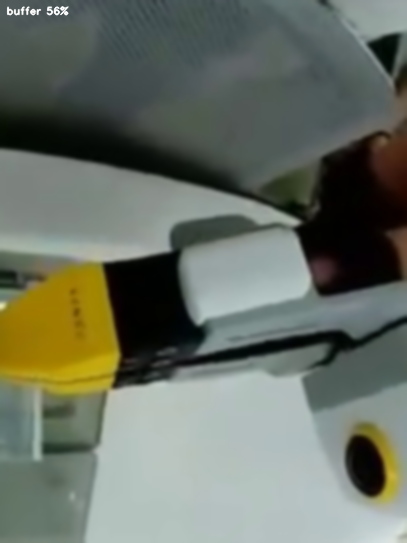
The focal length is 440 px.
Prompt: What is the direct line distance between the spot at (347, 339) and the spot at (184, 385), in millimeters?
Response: My estimate is 239 millimeters.

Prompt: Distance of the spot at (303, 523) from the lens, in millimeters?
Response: Somewhere near 496 millimeters.

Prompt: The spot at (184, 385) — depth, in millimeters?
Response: Its depth is about 367 millimeters.

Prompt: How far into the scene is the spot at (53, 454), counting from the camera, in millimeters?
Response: Roughly 281 millimeters from the viewpoint.

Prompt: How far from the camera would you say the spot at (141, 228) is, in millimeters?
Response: About 326 millimeters.

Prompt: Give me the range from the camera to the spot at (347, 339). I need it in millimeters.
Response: Roughly 150 millimeters from the viewpoint.

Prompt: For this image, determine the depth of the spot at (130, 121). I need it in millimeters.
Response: The spot at (130, 121) sits about 299 millimeters away.

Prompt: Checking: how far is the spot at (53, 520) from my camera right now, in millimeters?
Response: Roughly 290 millimeters from the viewpoint.

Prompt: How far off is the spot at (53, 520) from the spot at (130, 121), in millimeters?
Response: Around 306 millimeters, point to point.

